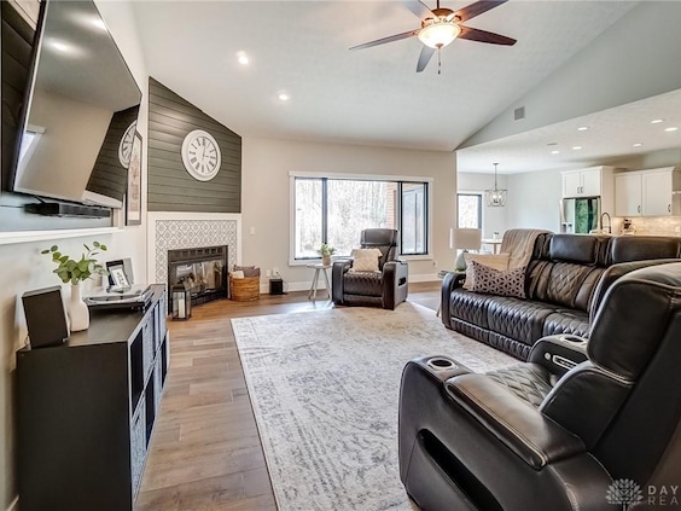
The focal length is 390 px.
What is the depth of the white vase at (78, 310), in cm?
180.1
